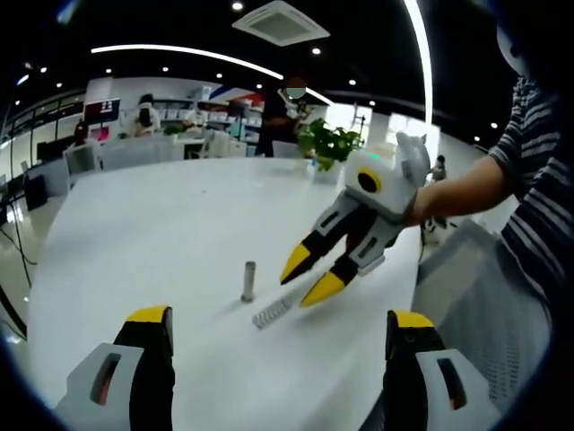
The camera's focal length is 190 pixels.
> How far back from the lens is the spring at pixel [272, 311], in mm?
Close to 209 mm.
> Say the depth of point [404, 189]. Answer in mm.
The camera is 143 mm from point [404, 189].
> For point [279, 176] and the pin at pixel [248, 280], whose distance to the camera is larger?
The more distant is point [279, 176].
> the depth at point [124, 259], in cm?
Around 21.8 cm.
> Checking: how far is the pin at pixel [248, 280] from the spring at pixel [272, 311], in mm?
It's about 48 mm.
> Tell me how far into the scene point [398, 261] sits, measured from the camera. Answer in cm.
I'd say 35.9 cm.
